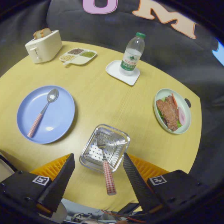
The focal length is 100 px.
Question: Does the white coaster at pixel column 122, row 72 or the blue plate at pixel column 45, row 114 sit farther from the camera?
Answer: the white coaster

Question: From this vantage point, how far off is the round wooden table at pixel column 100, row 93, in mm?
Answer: approximately 350 millimetres

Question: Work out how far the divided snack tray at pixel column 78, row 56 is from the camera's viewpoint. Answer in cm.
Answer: approximately 40.4 centimetres

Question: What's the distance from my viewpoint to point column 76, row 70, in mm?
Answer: approximately 382 millimetres

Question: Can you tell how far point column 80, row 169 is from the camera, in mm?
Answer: approximately 236 millimetres

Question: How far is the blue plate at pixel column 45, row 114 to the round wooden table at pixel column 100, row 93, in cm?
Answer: approximately 20.3 centimetres

